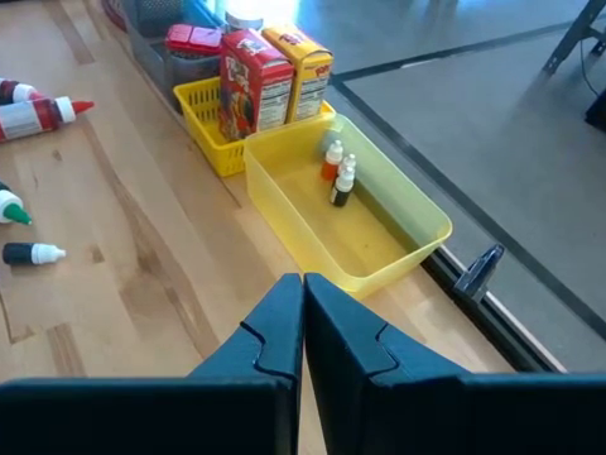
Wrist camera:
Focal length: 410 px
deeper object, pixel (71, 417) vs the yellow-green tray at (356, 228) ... The yellow-green tray at (356, 228).
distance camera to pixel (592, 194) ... 1945 millimeters.
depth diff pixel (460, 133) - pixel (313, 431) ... 1749 millimeters.
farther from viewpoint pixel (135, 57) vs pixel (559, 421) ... Pixel (135, 57).
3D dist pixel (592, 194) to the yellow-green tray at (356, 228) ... 1967 millimeters.
